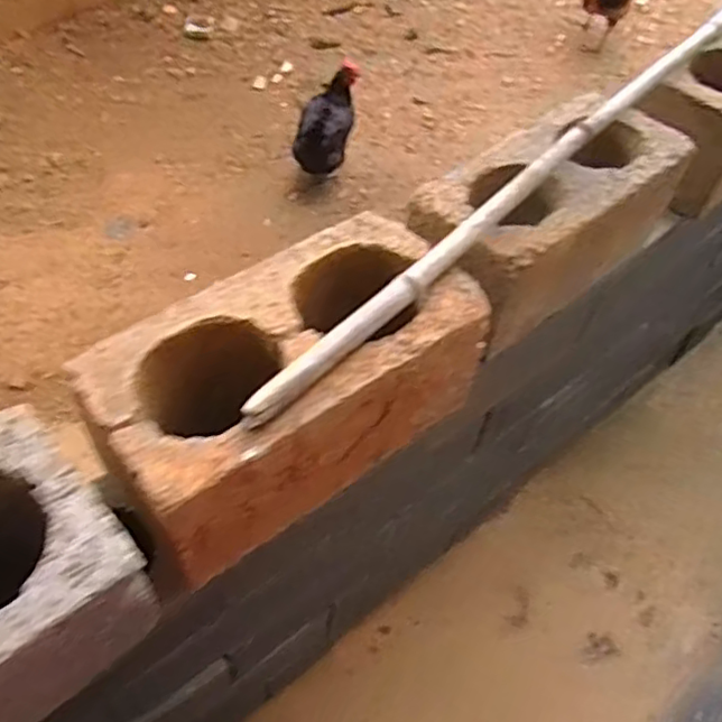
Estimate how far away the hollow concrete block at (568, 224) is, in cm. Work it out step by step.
Edges: (462, 269), (683, 134)
Real size ≈ 31.6 cm
Apparent size = √((683 - 462)² + (269 - 134)²) = 259 px
Focal length ≈ 680 px
Depth = focal length × real size / apparent size = 680 × 31.6 / 259 = 83.0 cm
